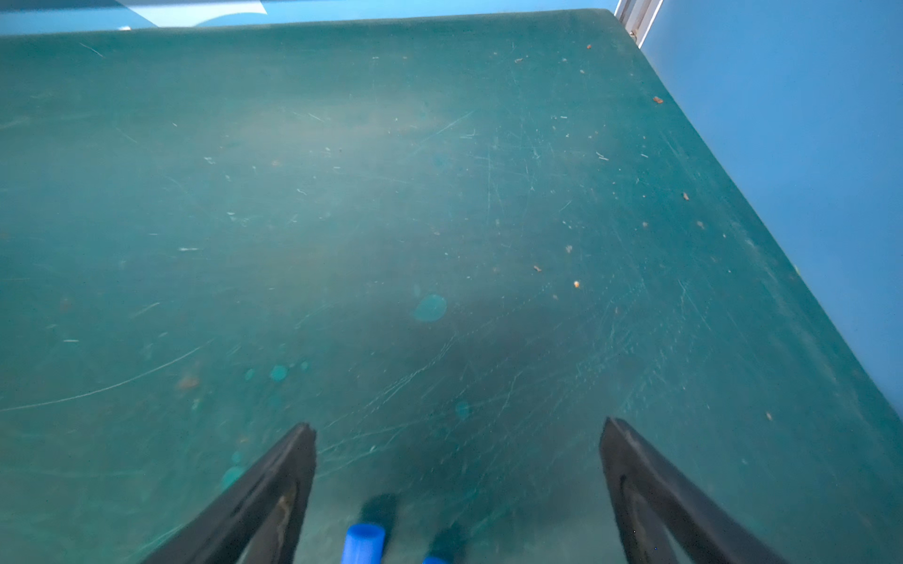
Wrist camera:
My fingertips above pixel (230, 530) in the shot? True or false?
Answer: true
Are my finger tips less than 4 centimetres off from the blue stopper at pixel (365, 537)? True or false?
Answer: false
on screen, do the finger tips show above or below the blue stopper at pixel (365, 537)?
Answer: above
